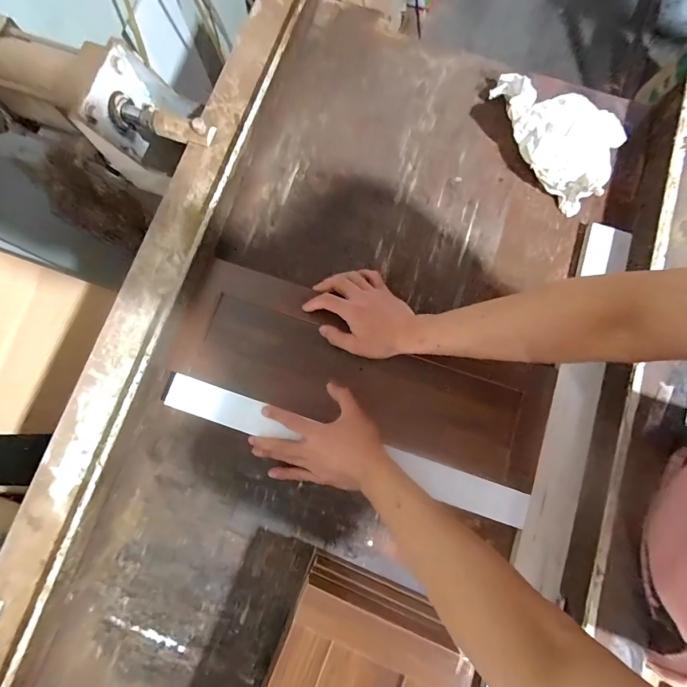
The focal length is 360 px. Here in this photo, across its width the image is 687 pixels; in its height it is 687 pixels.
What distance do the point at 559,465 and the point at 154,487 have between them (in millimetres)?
574

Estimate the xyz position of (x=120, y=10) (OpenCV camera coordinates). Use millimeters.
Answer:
(-470, -702, 765)

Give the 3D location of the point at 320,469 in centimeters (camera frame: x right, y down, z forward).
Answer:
(-2.9, 16.1, 46.5)

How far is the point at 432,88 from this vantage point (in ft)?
2.010

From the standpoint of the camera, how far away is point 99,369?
1.621 feet

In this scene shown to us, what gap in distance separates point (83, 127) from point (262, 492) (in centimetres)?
57.7

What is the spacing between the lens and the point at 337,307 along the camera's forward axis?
49.7 cm

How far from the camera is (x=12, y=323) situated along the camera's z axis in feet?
2.079

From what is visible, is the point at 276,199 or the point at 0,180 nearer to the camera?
the point at 276,199

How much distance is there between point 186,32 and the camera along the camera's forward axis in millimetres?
932

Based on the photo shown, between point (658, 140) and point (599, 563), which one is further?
point (658, 140)

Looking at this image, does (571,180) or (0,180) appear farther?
(0,180)

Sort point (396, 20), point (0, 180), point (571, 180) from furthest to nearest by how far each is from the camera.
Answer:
point (396, 20), point (0, 180), point (571, 180)

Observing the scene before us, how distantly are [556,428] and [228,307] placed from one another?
51.4 cm

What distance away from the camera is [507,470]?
0.463m

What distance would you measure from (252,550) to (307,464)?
0.472ft

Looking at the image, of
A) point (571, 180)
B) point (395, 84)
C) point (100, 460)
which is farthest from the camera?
point (395, 84)

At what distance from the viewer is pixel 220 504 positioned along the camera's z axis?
1.631 feet

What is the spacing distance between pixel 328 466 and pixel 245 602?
0.217 metres

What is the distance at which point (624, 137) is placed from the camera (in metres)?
0.570

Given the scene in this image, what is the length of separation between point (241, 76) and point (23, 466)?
1.063 metres

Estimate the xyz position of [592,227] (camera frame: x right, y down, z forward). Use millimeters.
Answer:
(388, -180, 565)

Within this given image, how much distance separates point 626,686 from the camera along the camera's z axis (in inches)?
8.93
